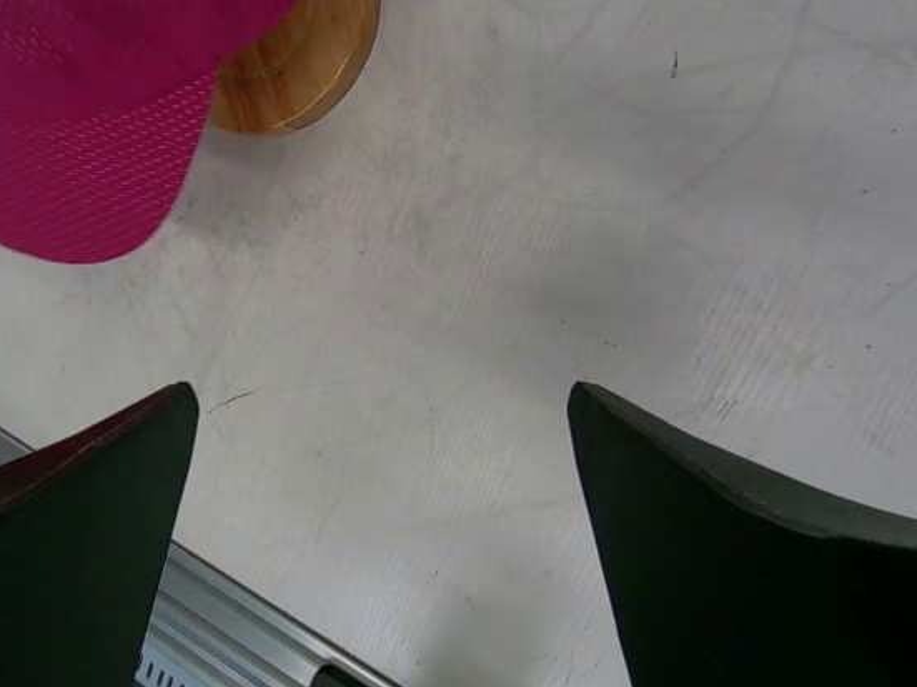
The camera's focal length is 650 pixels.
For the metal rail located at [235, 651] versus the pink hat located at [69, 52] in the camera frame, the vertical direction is down.
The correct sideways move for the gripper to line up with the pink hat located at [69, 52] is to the left.
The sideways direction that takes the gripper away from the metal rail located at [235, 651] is right.
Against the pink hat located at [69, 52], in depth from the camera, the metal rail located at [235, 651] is farther.
